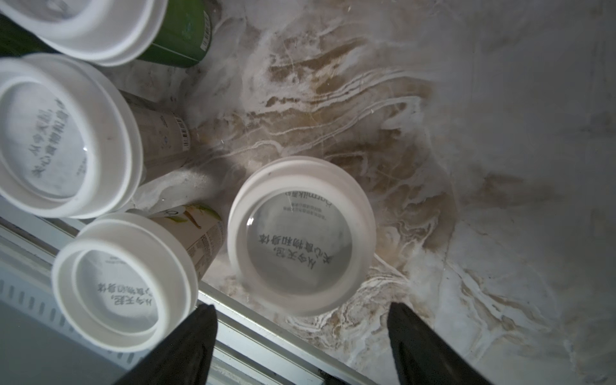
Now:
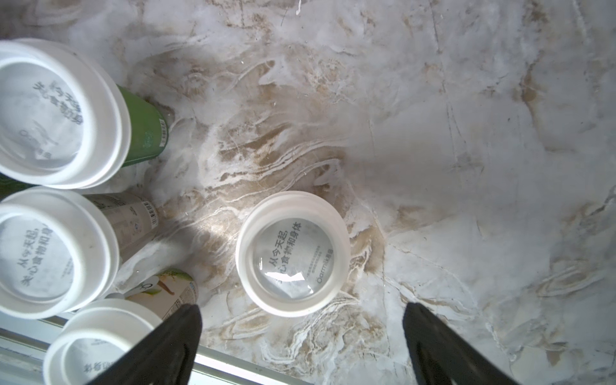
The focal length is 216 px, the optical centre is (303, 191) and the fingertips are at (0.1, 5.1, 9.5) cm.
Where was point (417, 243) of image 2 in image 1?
[500, 225]
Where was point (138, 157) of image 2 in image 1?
[175, 48]
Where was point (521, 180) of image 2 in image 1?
out of view
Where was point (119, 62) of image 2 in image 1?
out of view
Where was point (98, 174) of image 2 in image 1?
[118, 47]
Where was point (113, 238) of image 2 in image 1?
[137, 140]
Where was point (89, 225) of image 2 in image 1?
[110, 111]
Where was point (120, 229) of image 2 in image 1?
[147, 134]
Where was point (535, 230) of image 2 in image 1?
out of view
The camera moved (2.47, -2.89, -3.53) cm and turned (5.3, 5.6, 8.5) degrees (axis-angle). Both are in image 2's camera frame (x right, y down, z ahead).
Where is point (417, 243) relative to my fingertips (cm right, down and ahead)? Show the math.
In image 1: (500, 225)
Lens distortion: small
Corrected for the turn = (500, 225) rotated by (-5.3, -5.6, -8.5) degrees = (470, 216)
Shift in x = 470 - 417 = 53 px
Pixels from centre = 470 - 303 = 167 px
Depth = (focal length × move right - pixels from centre × move ahead) / shift = (216 × 2.47 - 167 × (-3.53)) / 53 = (533.52 - (-589.51)) / 53 = 1123.03 / 53 = 21.2 cm
Right of the camera ≈ 11.3 cm
Down from the camera ≈ 4.7 cm
Offset = (right, down, depth) - fingertips = (11.3, 4.7, 21.2) - (0.1, 5.1, 9.5) = (11.2, -0.4, 11.7) cm
Between the fingers? no
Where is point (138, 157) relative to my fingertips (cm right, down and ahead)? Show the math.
In image 1: (175, 48)
Lens distortion: small, but non-square pixels can throw off triangulation
Estimated depth ≈ 15.7 cm
Right of the camera = (x - centre x) × depth / focal length = (138 - 303) × 15.7 / 216 = -12.0 cm
Down from the camera = (y - centre y) × depth / focal length = (157 - 191) × 15.7 / 216 = -2.5 cm
Offset = (right, down, depth) - fingertips = (-12.0, -2.5, 15.7) - (0.1, 5.1, 9.5) = (-12.1, -7.6, 6.2) cm
Between the fingers? no
